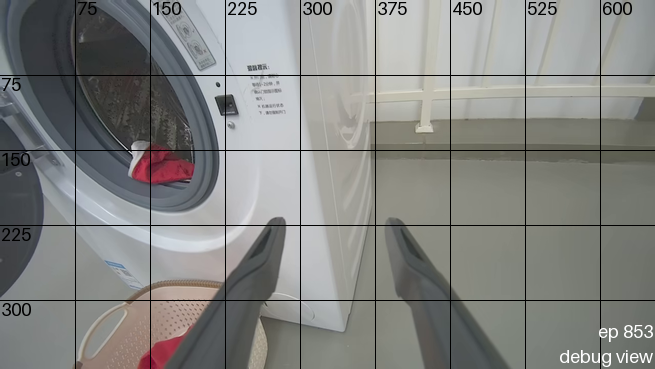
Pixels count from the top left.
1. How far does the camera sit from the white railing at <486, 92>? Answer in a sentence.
Looking through the camera, the white railing at <486, 92> is about 0.845 m away.
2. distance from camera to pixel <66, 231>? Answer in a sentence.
Looking through the camera, pixel <66, 231> is about 0.895 m away.
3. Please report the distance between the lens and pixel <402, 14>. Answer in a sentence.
The range from the camera to pixel <402, 14> is 0.760 m.
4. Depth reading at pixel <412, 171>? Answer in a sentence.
Pixel <412, 171> lies at roughly 0.866 m from the camera.
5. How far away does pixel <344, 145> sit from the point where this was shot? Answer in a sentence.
The camera sees pixel <344, 145> at a depth of 0.372 m.
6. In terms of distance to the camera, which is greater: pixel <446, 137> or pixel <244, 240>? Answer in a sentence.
Of pixel <446, 137> and pixel <244, 240>, the more distant from the viewpoint is pixel <446, 137>.
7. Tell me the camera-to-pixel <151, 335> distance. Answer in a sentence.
From the lens, pixel <151, 335> is about 0.486 m away.
